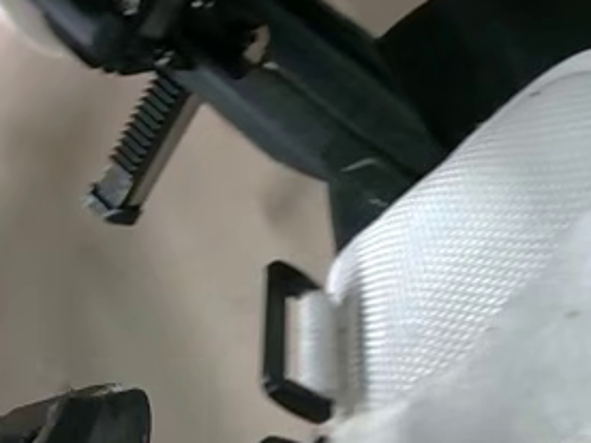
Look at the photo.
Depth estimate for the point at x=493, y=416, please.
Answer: 8.9 centimetres
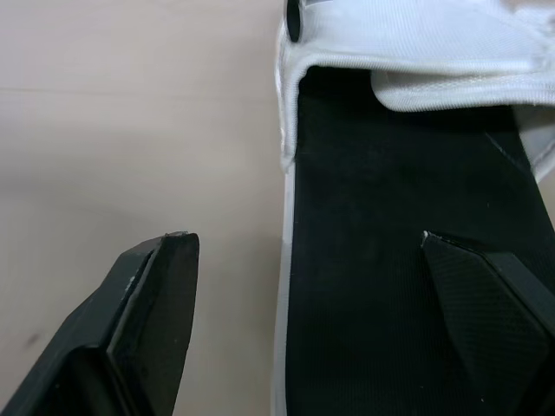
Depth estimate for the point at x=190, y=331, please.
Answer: 8.3 centimetres
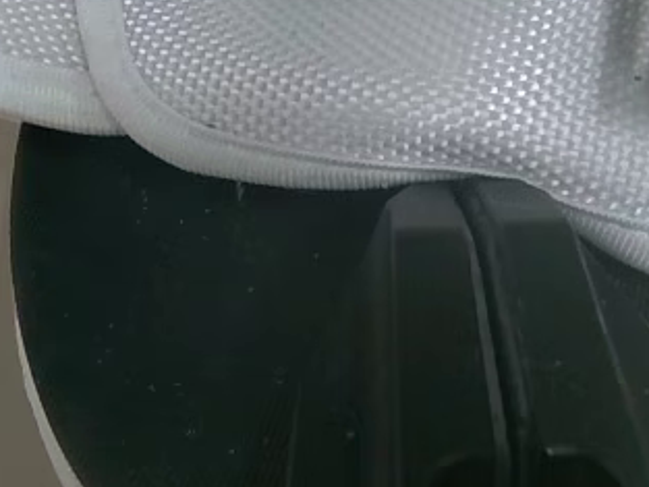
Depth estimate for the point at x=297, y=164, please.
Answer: 9.4 centimetres
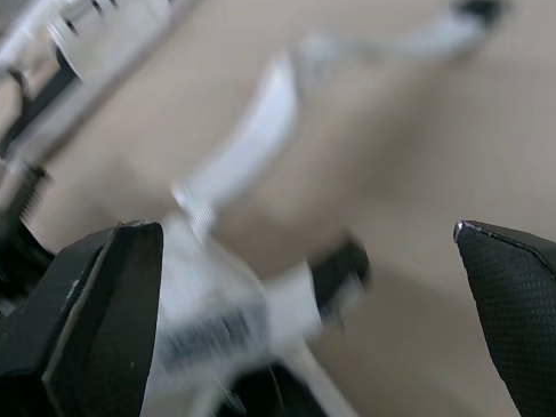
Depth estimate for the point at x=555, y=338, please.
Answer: 6.9 centimetres
